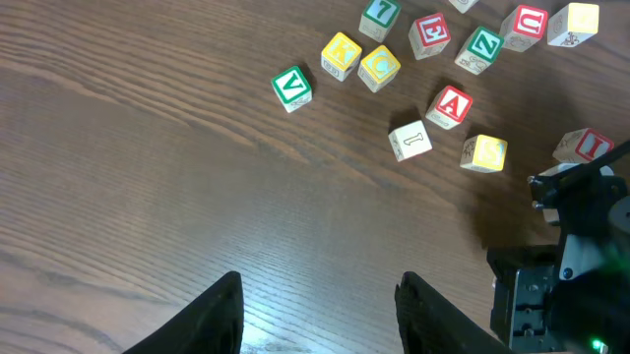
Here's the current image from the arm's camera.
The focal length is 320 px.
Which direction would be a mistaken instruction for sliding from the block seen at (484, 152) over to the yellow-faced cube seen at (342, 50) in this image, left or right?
Right

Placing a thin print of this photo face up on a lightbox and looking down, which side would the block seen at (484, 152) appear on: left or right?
Right

